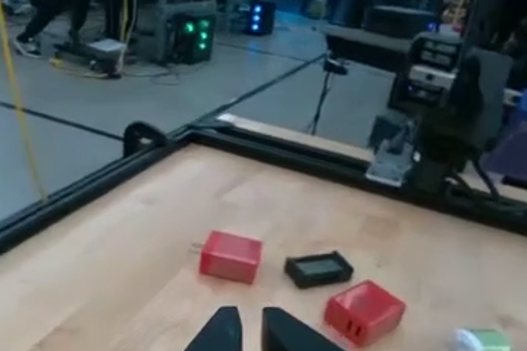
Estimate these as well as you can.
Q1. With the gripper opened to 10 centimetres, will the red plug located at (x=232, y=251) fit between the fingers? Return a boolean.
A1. true

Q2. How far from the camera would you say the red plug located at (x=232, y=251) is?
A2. roughly 46.8 centimetres

